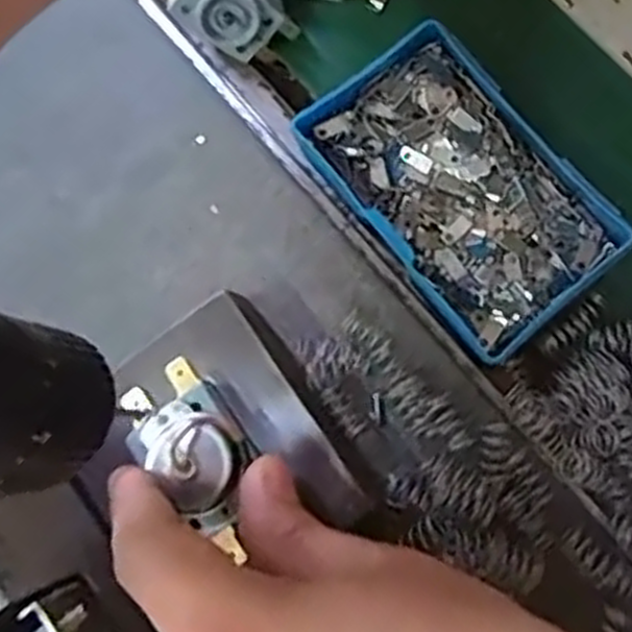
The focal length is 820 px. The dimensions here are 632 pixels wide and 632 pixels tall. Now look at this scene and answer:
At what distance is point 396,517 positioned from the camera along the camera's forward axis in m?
0.264

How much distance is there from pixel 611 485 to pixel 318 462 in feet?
0.311

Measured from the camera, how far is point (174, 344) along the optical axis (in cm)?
26.8

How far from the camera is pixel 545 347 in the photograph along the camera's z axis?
29.1 cm

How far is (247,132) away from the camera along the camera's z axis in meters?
0.298

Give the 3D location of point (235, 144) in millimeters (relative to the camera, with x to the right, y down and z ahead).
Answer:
(-29, -62, 298)

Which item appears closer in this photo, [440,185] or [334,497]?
[334,497]

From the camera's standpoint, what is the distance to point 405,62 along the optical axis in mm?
303

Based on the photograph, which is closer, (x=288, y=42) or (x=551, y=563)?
(x=551, y=563)

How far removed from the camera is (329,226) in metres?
0.289

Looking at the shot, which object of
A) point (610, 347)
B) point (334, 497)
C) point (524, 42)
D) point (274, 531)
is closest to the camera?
point (274, 531)

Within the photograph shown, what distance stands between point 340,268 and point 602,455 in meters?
0.107

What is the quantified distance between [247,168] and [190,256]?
3.6 centimetres

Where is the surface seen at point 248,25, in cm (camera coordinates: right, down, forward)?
(-2.7, -11.2, 31.2)

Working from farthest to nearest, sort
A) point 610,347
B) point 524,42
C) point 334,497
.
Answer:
point 524,42
point 610,347
point 334,497

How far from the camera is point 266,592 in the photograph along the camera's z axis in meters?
0.192

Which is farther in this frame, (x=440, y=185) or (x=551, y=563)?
(x=440, y=185)

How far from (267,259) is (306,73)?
3.59 inches

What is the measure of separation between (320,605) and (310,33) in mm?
229

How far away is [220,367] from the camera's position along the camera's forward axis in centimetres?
26.6

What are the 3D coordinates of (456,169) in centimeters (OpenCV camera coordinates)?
(5.3, -5.6, 30.3)

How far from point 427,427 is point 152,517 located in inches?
3.40

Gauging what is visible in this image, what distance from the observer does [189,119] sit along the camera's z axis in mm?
298
